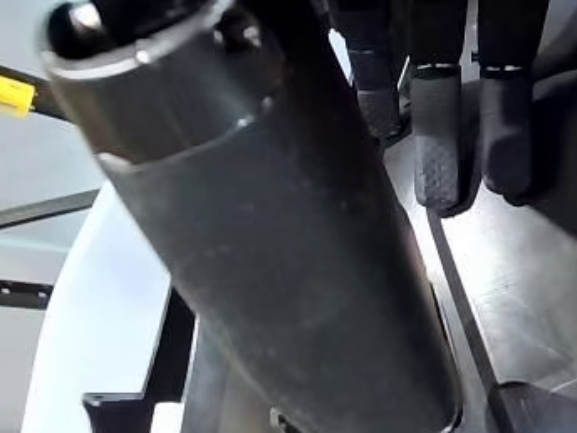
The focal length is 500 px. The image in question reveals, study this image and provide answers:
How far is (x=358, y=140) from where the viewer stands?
7.1 cm

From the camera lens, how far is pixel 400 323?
0.275 feet

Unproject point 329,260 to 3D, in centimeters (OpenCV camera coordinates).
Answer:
(0.6, 0.6, 7.4)

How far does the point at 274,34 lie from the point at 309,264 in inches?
1.24

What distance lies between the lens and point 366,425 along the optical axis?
93mm

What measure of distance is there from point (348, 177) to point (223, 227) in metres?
0.018

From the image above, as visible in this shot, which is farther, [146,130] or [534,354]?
[534,354]

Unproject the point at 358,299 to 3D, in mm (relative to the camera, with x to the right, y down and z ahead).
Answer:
(11, 13, 78)

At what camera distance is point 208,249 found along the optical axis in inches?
2.83

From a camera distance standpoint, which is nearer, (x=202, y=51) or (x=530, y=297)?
(x=202, y=51)

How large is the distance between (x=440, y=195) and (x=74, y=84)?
0.106 metres

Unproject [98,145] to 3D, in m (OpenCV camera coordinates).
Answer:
(-0.022, -0.009, 0.066)

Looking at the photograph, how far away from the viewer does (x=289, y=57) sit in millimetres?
61

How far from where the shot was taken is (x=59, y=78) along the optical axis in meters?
0.062

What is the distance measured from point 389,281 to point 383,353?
1.3cm

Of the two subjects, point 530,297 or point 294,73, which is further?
point 530,297

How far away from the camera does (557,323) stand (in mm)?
114

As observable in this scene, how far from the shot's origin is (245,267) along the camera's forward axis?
73 mm

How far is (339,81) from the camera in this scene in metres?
0.068
